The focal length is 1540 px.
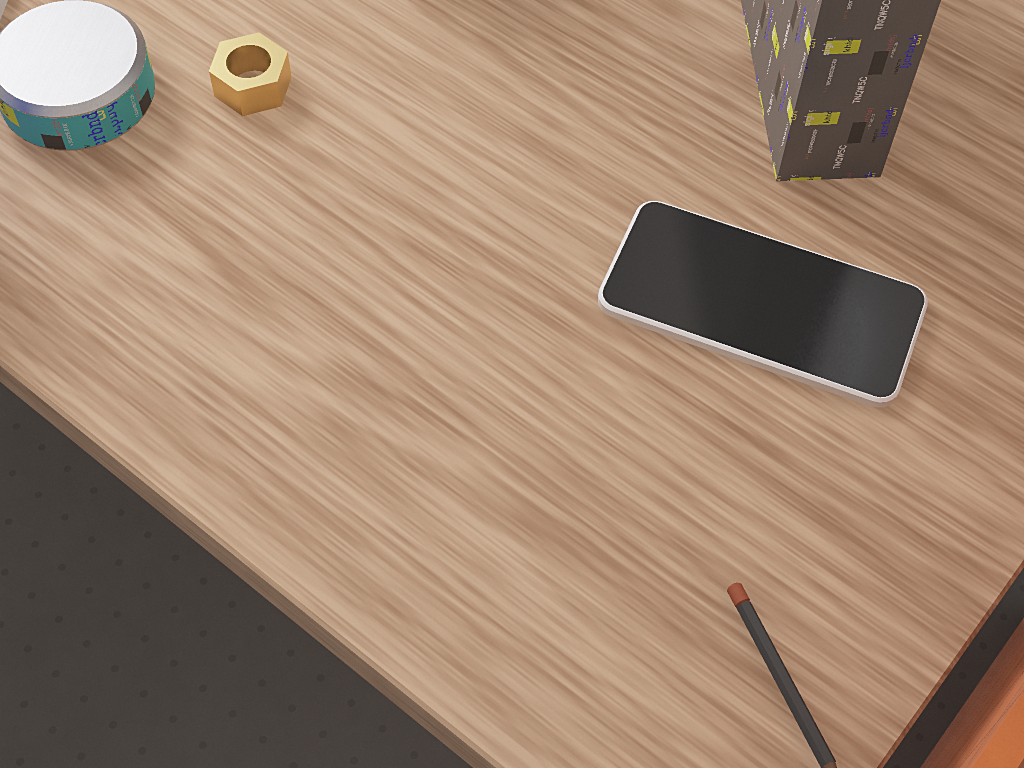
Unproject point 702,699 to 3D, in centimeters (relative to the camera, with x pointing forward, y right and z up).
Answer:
(67.5, 8.4, -13.9)

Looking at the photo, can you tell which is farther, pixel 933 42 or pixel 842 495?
pixel 933 42

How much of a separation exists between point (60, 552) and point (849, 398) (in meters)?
0.892

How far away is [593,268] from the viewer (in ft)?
2.616

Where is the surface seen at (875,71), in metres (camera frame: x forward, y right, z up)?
(0.760, 0.180, 0.154)

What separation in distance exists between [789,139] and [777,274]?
73mm

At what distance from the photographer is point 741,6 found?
89.8cm

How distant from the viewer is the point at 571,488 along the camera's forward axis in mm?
729

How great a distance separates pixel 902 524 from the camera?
28.42 inches

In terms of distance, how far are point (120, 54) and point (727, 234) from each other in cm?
33.8

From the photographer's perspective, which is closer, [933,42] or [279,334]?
[279,334]

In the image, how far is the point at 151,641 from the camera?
137.1 cm

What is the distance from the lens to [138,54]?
82.5cm

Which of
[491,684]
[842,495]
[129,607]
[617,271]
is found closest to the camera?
[491,684]

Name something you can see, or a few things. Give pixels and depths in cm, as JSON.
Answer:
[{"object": "phone", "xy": [765, 303], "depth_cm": 77.7}]

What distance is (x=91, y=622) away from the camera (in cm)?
138.0

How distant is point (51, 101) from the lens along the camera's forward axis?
31.71 inches

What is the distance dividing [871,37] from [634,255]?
0.158 m
